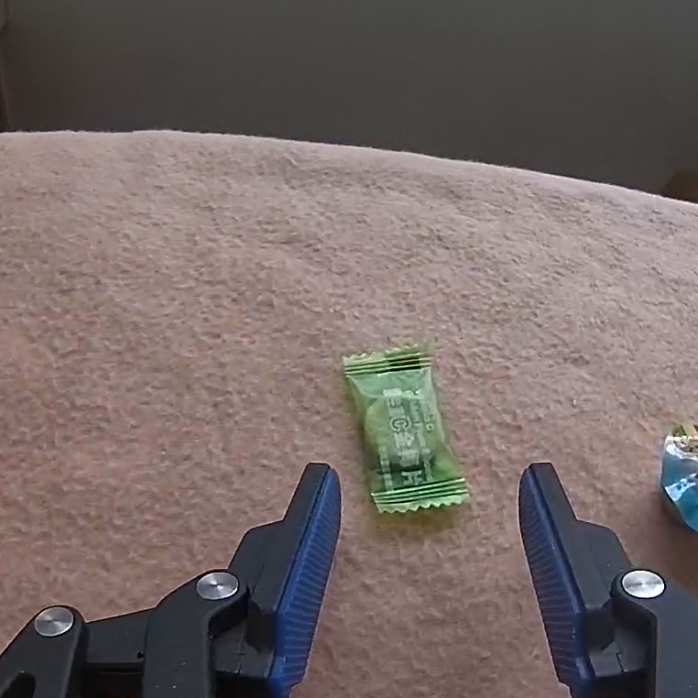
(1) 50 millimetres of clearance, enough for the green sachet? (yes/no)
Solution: Yes.
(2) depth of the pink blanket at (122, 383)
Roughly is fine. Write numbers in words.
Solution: One hundred thirty-two millimetres.
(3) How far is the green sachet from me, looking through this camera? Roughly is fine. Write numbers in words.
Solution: One hundred forty millimetres.
